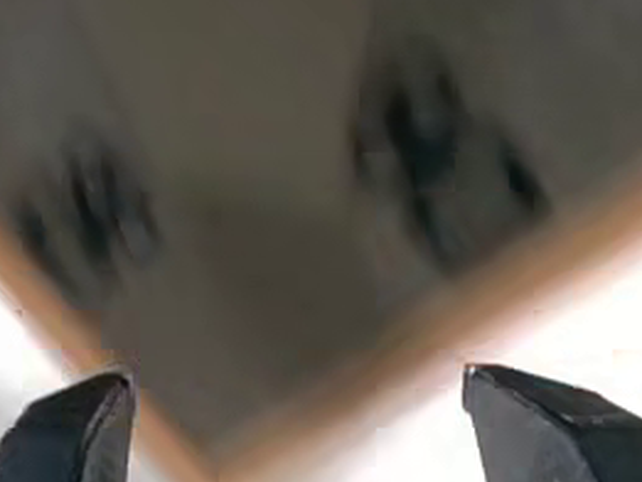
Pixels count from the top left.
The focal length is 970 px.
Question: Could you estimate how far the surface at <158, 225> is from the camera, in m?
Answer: 0.178

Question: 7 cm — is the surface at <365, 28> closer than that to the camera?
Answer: No

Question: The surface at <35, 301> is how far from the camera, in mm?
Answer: 190

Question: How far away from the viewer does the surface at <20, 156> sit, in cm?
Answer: 18.1

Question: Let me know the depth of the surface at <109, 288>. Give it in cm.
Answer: 18.6

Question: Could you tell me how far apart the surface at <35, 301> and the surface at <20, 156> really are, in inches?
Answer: 1.2

